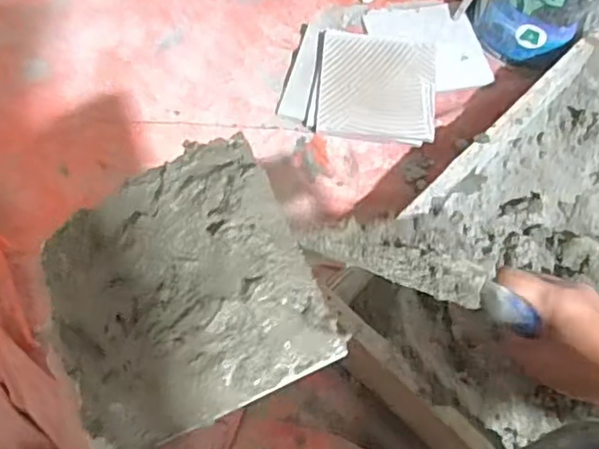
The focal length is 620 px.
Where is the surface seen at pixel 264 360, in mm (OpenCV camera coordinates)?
(-18, 68, 308)

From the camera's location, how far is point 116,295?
33.6 cm

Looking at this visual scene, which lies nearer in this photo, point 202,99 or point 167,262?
point 167,262

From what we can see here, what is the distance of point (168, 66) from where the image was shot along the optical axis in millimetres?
836

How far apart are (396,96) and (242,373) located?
567 mm

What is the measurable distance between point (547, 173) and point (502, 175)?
0.057 meters

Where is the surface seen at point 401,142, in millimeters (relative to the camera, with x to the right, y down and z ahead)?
(127, -103, 792)

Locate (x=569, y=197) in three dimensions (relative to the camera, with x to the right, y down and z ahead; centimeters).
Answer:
(32.4, -3.2, 76.9)

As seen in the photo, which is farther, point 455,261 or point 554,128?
point 554,128

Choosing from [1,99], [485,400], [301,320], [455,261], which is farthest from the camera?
[1,99]

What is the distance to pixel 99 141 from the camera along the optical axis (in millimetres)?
782

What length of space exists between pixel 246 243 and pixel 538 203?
52.5 cm

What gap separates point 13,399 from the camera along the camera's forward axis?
64.6 cm

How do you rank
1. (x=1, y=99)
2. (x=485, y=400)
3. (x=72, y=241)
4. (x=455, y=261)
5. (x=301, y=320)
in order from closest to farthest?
(x=301, y=320)
(x=72, y=241)
(x=455, y=261)
(x=485, y=400)
(x=1, y=99)

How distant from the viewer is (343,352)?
0.312m

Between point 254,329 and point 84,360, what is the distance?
103 mm

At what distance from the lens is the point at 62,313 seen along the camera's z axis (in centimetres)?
35.0

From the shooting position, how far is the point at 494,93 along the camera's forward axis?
2.756 ft

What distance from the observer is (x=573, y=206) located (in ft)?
2.502

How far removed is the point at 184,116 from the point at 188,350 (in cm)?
54.3

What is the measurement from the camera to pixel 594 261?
70.7 centimetres

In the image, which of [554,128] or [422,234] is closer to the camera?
[422,234]

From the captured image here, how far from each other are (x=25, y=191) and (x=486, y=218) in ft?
1.841
